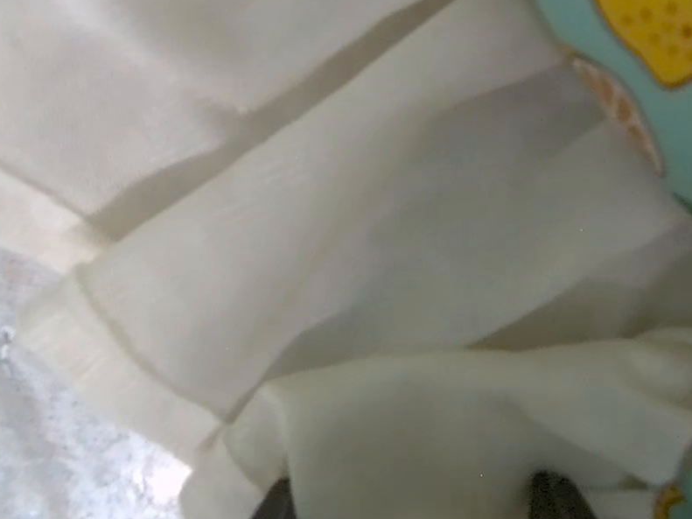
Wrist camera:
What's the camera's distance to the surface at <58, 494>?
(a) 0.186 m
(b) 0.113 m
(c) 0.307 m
b
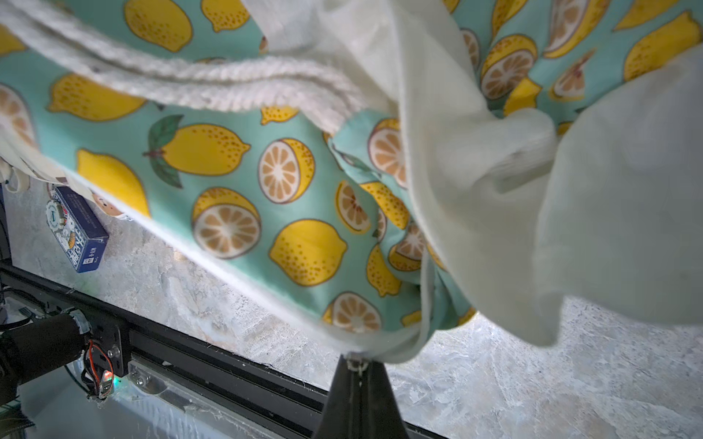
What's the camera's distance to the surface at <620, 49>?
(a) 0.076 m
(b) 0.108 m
b
